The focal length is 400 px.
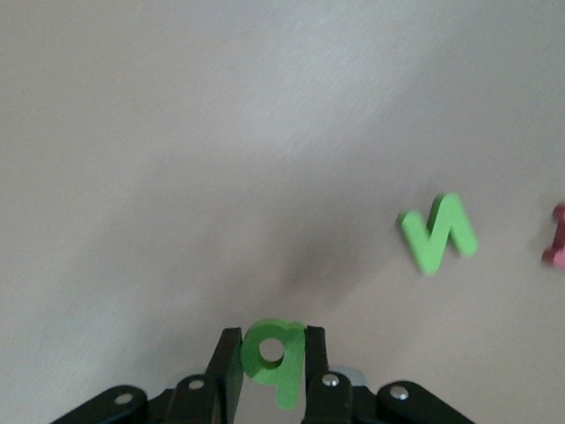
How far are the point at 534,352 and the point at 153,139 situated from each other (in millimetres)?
224

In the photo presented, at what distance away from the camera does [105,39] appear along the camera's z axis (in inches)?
7.30

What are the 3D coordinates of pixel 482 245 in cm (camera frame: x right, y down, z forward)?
(10.2, 1.7, 19.9)

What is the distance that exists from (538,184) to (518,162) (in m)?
0.016

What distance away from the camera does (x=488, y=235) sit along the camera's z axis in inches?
7.81

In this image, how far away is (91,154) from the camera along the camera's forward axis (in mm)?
192

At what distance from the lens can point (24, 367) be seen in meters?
0.205

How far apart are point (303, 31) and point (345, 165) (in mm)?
66

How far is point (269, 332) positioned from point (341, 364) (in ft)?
0.238

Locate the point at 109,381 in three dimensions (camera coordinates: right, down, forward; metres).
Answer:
(-0.087, 0.086, 0.206)

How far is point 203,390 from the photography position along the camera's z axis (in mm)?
115

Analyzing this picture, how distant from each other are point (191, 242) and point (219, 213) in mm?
20

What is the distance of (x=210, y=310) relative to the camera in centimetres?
20.2

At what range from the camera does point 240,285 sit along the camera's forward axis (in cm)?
20.1

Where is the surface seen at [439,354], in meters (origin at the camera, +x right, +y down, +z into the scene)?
(0.082, 0.074, 0.206)

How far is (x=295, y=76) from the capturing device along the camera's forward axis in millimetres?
188

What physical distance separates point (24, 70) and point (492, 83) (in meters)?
0.223

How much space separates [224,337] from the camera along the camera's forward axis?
15.0 cm
